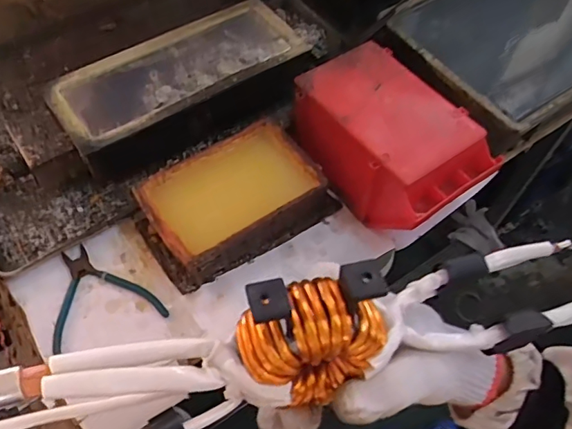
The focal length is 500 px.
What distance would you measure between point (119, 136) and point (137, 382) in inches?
16.88

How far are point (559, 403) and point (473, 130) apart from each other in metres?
0.34

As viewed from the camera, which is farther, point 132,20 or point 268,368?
point 132,20

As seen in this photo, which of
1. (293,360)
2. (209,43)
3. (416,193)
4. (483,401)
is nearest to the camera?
(293,360)

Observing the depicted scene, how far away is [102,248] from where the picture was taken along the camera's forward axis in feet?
2.03

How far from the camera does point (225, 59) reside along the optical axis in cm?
69.6

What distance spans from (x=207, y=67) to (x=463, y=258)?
1097 mm

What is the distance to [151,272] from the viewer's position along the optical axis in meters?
0.60

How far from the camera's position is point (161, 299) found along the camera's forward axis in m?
0.59

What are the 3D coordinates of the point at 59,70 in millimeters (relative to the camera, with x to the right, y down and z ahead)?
(-353, -224, 792)

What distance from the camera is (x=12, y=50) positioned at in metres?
0.81

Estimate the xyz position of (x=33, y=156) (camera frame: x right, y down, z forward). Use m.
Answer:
(-0.301, -0.068, 0.604)

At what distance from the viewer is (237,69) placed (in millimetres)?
686

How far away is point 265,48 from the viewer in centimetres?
70.9

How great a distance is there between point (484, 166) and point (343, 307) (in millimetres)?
444

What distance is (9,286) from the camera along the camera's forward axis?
0.58 metres

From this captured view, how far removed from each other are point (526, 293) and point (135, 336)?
1.41 m

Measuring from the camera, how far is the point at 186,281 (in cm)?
59.2

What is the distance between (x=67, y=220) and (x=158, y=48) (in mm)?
266

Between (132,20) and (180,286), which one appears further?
(132,20)

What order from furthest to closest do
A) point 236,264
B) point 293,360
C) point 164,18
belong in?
point 164,18
point 236,264
point 293,360

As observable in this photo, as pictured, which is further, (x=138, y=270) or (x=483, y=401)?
(x=138, y=270)

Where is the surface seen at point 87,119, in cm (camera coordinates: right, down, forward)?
(-26.5, -12.7, 67.6)
